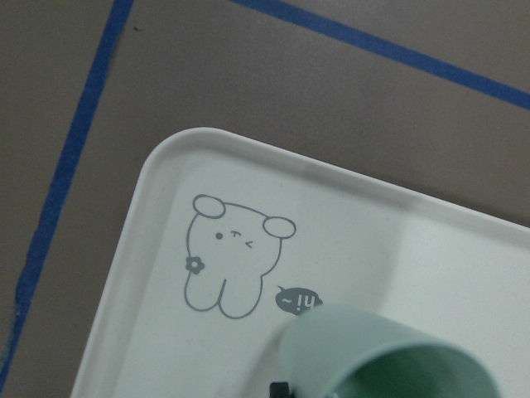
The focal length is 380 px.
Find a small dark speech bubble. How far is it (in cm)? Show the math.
Pixel: (296, 301)
Endpoints: (275, 298), (320, 304)
Apparent size = sqrt((320 - 275)**2 + (304 - 298)**2) = 45 px
Real size ~ 2.6 cm
Depth = focal length * real size / apparent size = 380 * 2.6 / 45 = 22.0 cm
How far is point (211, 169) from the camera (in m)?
0.21
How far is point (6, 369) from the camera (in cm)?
19.6
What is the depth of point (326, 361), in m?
0.16
